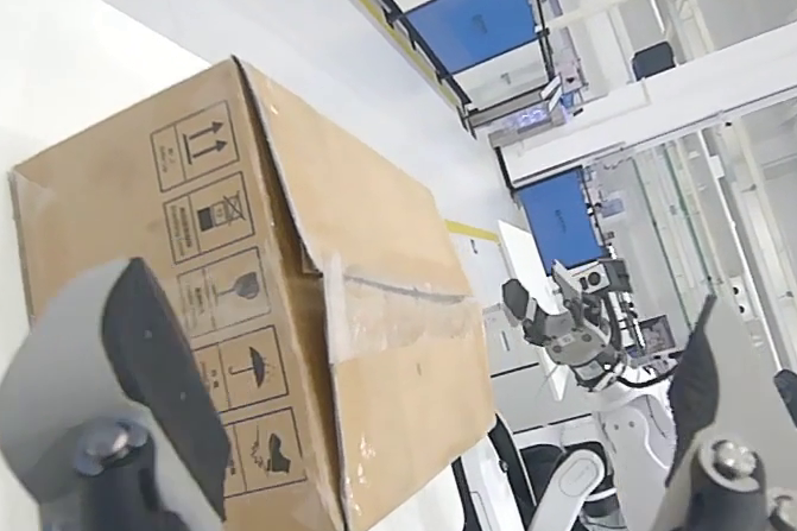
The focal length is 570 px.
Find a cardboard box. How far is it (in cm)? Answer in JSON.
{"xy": [309, 271], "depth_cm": 28.4}
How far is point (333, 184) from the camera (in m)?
0.335
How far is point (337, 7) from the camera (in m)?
3.123
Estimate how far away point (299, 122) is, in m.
0.323
